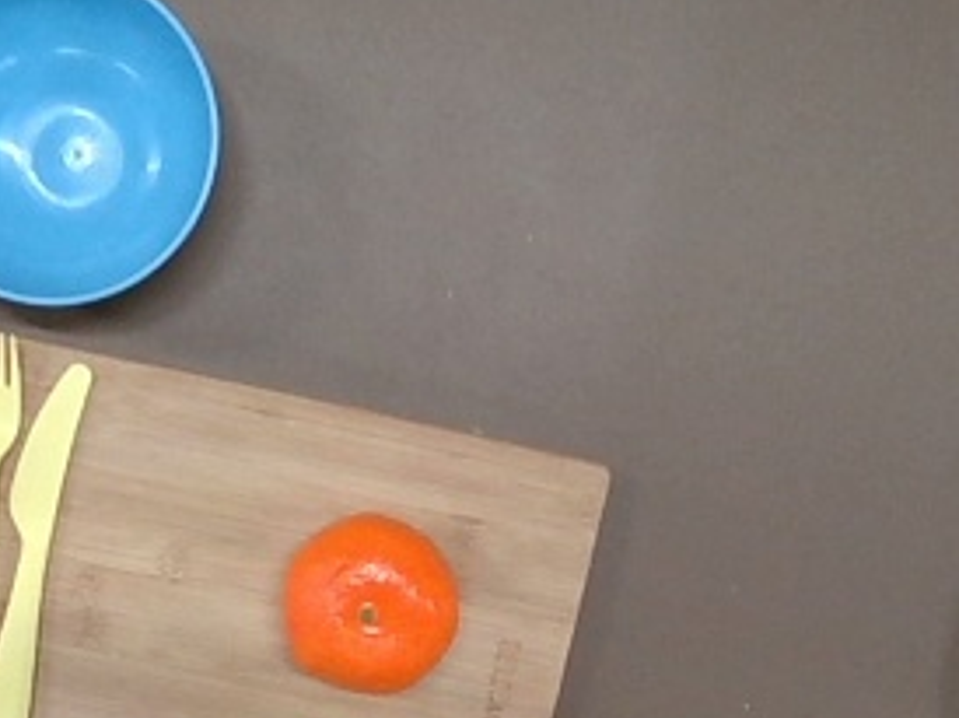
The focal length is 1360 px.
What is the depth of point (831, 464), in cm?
60.2
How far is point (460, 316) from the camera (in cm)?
59.6
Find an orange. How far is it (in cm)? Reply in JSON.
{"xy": [369, 583], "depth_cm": 54.5}
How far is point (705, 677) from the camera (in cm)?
61.4
